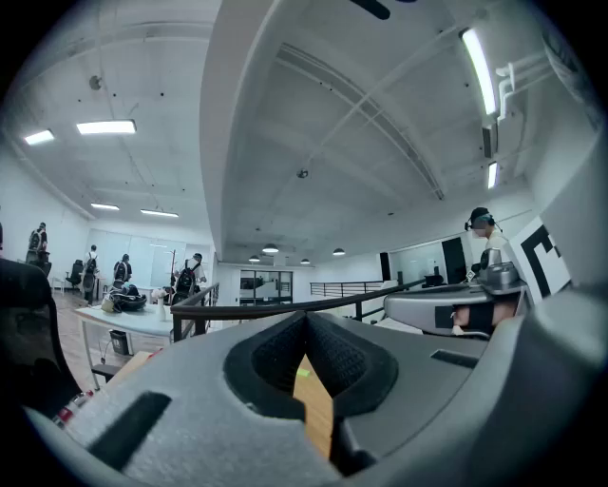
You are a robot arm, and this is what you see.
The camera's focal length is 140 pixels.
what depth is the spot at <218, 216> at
About 2.12 m.
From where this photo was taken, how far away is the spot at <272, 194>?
About 3.73 m.
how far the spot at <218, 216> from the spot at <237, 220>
About 2.89 m.
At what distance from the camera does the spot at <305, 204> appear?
About 4.23 m.
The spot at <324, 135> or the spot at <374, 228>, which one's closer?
The spot at <324, 135>.
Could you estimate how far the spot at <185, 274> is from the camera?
About 2.11 m.
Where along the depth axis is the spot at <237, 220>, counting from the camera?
About 4.83 m.
